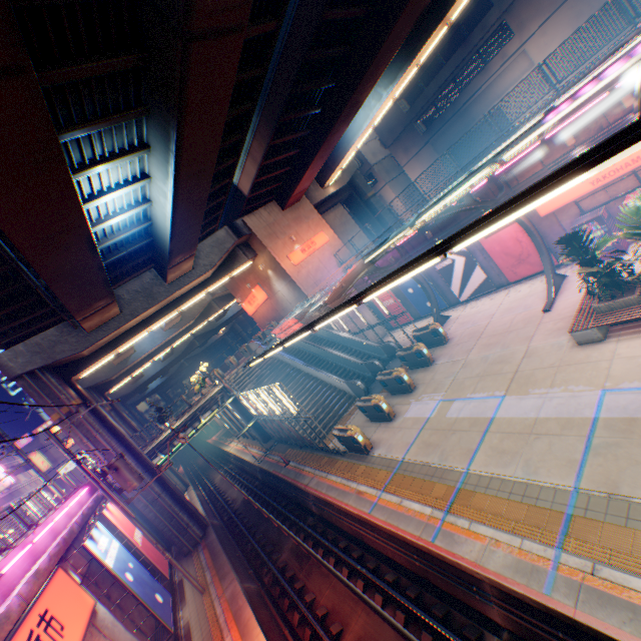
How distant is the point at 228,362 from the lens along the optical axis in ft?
99.5

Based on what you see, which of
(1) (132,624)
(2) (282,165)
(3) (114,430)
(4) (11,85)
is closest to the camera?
(4) (11,85)

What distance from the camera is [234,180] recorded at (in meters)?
22.9

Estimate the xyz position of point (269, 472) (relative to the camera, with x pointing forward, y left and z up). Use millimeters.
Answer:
(21562, 3403, -10208)

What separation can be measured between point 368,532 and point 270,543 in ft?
23.5

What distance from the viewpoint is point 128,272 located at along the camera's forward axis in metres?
20.2

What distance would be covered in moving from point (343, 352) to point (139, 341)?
70.6ft

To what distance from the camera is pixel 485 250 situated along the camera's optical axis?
18.4 meters

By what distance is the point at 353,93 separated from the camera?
56.5 ft

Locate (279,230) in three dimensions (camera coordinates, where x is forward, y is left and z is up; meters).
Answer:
(26.41, 3.34, 7.39)

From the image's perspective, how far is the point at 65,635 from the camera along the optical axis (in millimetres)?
7750

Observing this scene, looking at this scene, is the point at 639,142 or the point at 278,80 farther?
the point at 278,80

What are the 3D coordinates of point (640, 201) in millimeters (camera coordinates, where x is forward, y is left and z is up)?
(9188, -9173, 3402)

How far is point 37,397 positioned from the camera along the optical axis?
58.3 feet

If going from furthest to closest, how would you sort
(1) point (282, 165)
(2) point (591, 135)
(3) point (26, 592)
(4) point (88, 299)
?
(1) point (282, 165) → (4) point (88, 299) → (2) point (591, 135) → (3) point (26, 592)

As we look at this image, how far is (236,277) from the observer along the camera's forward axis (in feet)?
107

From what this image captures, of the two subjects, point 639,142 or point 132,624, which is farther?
point 132,624

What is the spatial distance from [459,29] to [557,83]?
944 inches

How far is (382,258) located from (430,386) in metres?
11.5

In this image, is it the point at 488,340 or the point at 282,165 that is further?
the point at 282,165

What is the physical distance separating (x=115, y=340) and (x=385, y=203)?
1503 inches

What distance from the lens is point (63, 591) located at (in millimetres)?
8922

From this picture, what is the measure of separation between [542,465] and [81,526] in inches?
645
